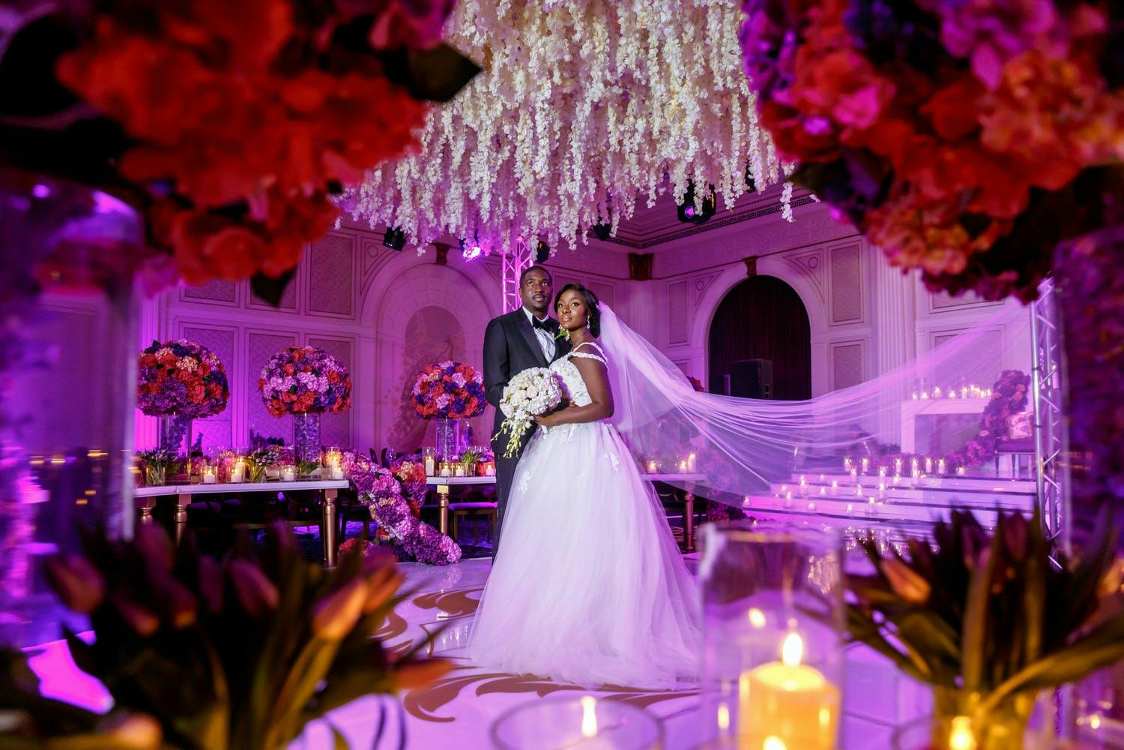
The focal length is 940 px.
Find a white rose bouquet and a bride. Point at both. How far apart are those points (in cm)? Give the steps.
White rose bouquet: at (528, 403), depth ≈ 402.6 cm
Bride: at (588, 543), depth ≈ 379.8 cm
Gap across the image ≈ 61.4 cm
Depth gap = 402.6 − 379.8 = 22.8 cm
Straight-line distance = √(gap across the image² + depth gap²) = √(61.4² + 22.8²) = 65.5 cm
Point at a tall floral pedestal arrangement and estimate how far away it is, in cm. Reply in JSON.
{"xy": [179, 392], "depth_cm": 485.2}
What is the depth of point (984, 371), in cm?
610.6
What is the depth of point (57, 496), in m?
1.68
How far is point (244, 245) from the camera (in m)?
1.71
